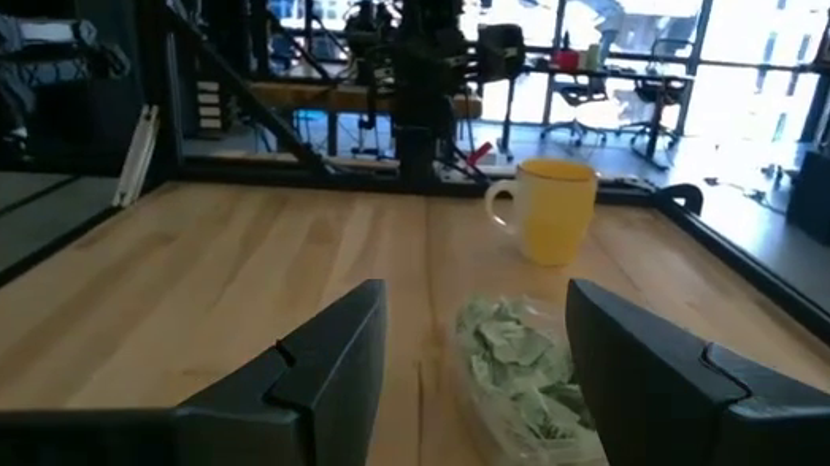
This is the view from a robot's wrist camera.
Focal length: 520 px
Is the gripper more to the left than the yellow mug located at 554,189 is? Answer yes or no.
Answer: Yes
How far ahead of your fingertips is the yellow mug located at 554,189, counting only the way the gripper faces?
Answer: Around 410 mm to go.
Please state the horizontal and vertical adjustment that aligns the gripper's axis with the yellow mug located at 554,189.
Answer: It's 104 mm to the right and 99 mm down in the gripper's frame.
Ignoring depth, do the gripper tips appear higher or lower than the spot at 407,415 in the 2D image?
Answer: The gripper tips are higher in the 2D image.
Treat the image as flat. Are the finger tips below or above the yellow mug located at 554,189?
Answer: The finger tips appear below the yellow mug located at 554,189 in the image.
